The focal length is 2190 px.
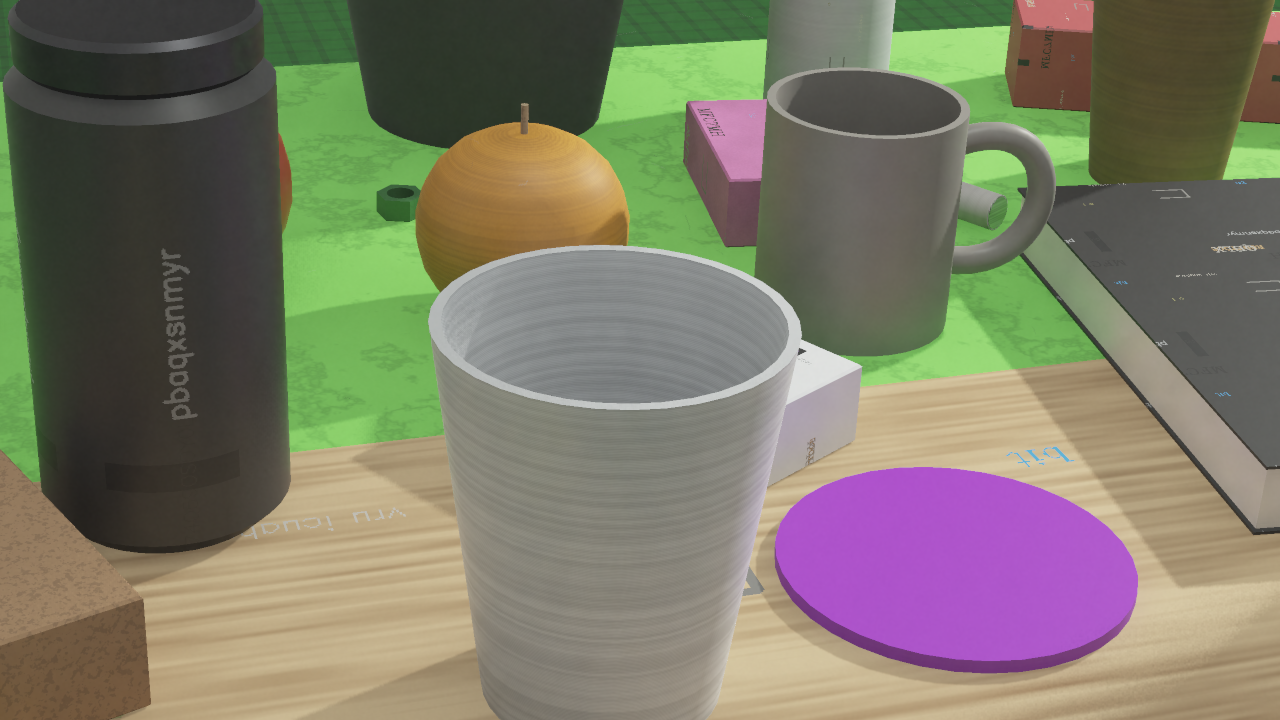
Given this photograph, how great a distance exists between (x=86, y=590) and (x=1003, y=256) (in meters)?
0.365

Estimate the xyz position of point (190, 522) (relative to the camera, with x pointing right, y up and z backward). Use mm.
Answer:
(-125, -45, -609)

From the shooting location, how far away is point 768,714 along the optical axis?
0.562 metres

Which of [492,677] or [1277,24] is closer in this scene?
[492,677]

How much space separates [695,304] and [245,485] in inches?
5.71

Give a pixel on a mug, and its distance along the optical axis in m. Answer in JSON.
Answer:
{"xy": [879, 204], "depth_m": 0.722}

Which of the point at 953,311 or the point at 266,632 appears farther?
the point at 953,311

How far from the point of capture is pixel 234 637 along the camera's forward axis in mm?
583

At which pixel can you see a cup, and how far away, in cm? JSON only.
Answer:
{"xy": [608, 490], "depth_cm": 49.8}

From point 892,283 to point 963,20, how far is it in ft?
8.713

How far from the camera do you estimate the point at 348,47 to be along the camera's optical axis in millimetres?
3090

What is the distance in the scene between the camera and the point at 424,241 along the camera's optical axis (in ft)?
2.411

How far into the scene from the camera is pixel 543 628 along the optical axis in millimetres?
525

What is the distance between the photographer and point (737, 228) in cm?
82.0

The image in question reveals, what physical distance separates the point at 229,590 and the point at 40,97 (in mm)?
143

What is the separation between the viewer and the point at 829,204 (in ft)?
2.377

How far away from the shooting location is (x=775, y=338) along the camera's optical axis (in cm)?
53.7

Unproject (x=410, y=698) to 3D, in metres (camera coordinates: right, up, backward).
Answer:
(-0.059, -0.087, -0.562)

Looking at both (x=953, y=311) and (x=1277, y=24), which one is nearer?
(x=953, y=311)
